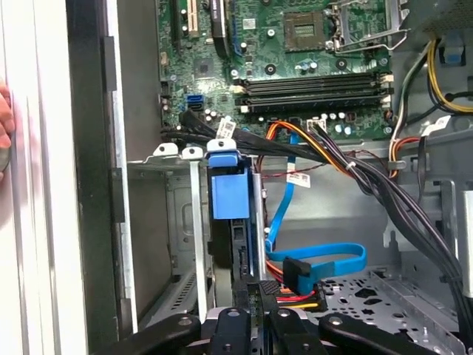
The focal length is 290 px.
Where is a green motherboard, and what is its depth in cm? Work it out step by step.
Pixel: (253, 62)
Endpoints: (160, 70), (389, 70)
Span in the image = 389 - 160 = 229 px
Physical span ~ 24.5 cm
Distance from the camera = focal length * physical span / span in the image = 290 * 24.5 / 229 = 31.0 cm
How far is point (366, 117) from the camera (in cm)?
30.7
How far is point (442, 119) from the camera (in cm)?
23.2
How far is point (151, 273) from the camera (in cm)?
24.9
